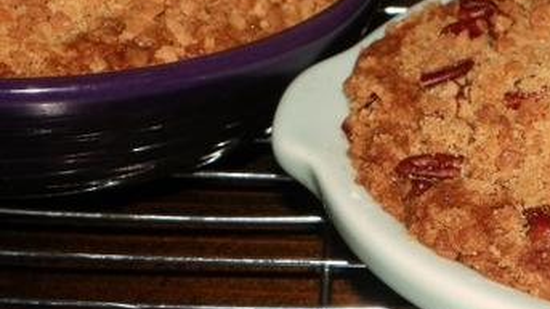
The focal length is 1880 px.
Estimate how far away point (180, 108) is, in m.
0.664
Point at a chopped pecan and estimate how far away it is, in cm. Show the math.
Location: (428, 170)
Edge pixels: (398, 175), (462, 162)
Apparent size = √((462 − 398)² + (175 − 162)²) = 65 px
True size ≈ 2.2 cm
Distance = focal length × true size / apparent size = 1880 × 2.2 / 65 = 63.6 cm
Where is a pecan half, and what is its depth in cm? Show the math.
Location: (446, 72)
Edge pixels: (419, 82), (473, 63)
Apparent size = √((473 − 419)² + (82 − 63)²) = 57 px
True size ≈ 2.0 cm
Distance = focal length × true size / apparent size = 1880 × 2.0 / 57 = 66.0 cm
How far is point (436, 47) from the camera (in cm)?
68.0
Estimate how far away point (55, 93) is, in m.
0.637
